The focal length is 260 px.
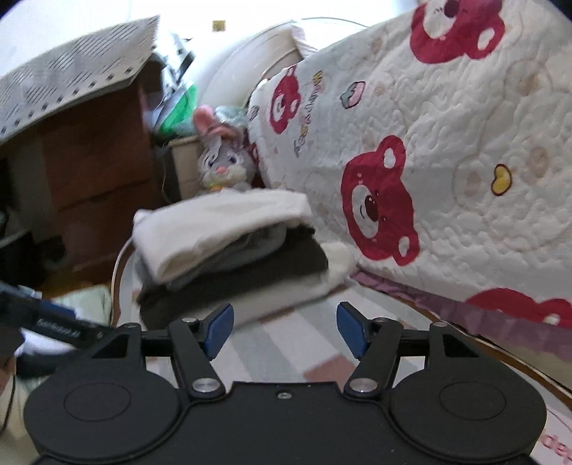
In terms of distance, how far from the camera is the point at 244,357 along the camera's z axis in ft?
1.290

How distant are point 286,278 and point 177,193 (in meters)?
0.674

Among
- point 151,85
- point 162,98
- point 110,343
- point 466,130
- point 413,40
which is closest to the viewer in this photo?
point 110,343

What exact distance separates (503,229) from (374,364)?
341 mm

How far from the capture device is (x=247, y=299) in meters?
0.445

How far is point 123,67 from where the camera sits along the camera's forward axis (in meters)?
0.462

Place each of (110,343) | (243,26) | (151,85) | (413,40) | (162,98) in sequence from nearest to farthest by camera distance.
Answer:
(110,343), (413,40), (151,85), (162,98), (243,26)

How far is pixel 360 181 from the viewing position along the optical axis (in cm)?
52.4

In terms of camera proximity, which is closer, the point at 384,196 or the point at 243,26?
the point at 384,196

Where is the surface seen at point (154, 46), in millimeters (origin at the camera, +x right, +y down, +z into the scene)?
(-310, -483, 440)

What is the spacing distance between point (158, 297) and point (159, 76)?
0.674m

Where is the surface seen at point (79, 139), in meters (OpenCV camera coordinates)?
(-0.576, -0.308, 0.535)

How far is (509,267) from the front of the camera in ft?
0.870

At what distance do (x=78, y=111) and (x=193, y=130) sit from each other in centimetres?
44.9

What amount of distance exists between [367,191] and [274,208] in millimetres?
213

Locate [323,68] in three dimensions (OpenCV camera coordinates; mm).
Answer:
(99, -468, 569)

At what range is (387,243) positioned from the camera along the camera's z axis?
1.652ft

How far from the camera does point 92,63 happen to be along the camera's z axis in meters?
0.421

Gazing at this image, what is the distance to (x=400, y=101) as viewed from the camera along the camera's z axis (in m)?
0.375

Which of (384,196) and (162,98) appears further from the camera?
(162,98)

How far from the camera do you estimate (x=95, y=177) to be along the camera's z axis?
1.985ft

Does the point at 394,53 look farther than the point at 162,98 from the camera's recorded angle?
No

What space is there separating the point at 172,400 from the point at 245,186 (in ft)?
2.811
